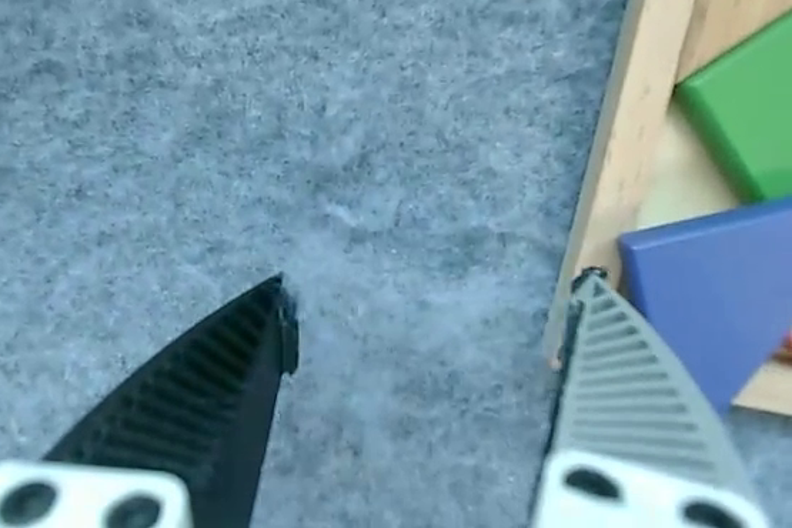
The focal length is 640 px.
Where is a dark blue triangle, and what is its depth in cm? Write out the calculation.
Position in the image: (708, 278)
Opposite edges: (703, 217), (742, 387)
Size in the image = √((742 - 703)² + (387 - 217)²) = 174 px
Real size ≈ 3.3 cm
Distance = focal length · real size / size in the image = 640 · 3.3 / 174 = 12.1 cm
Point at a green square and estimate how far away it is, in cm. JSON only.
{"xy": [737, 100], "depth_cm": 12.0}
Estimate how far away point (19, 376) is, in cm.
15.2
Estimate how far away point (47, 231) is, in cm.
14.5
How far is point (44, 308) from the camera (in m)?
0.149
